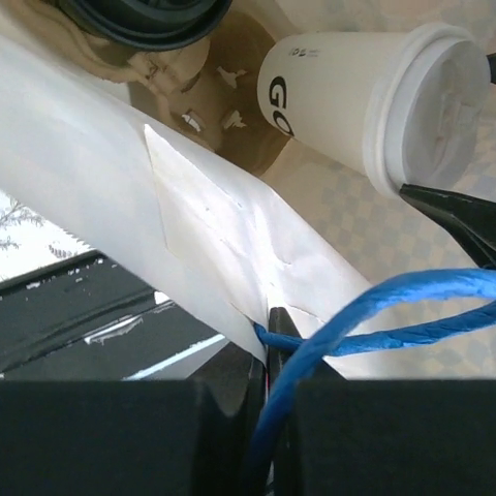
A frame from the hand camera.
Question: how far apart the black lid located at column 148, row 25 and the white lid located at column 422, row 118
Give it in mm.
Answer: They're about 131 mm apart.

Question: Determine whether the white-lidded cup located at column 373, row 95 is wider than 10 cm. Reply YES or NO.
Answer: NO

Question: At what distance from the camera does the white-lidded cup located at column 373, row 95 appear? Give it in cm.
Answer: I'd say 20.1 cm.

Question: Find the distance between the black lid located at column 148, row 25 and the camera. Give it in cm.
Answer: About 19.3 cm from the camera.

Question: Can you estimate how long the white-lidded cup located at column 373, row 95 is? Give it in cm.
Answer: I'd guess 12.2 cm.

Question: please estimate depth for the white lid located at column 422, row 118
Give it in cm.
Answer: Close to 20.8 cm.

